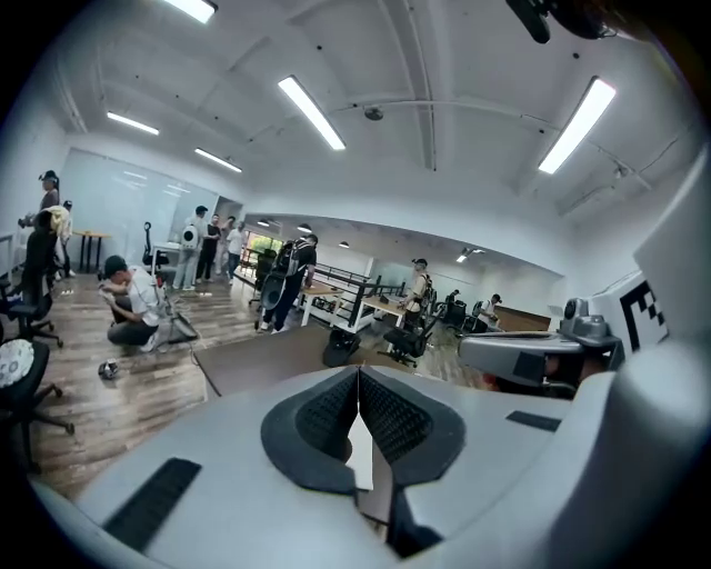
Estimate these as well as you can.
Query: Looking at this photo, what's the depth of the spot at pixel [432, 210] in meters?
Result: 2.62
Query: Determine the distance from the spot at pixel [280, 150] to the spot at pixel [437, 151]. Measure in meters.
Result: 3.57
Query: Camera distance of the spot at pixel [280, 150] in meters?
Result: 3.28
